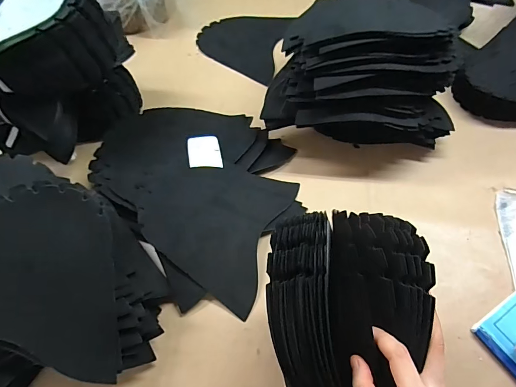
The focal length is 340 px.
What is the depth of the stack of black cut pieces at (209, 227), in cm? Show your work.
Edge pixels: (90, 183), (298, 185)
True size ~ 36.1 cm
Size in the image = sqrt((298 - 90)**2 + (185 - 183)**2) = 208 px
Depth = focal length * true size / size in the image = 340 * 36.1 / 208 = 59.0 cm
